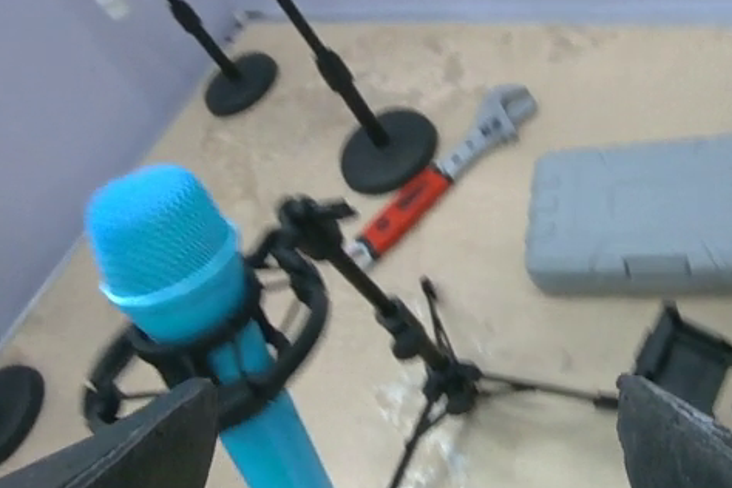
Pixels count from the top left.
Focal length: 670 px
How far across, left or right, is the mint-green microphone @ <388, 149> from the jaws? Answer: 23 mm left
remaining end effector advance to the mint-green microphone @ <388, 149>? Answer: 325 mm
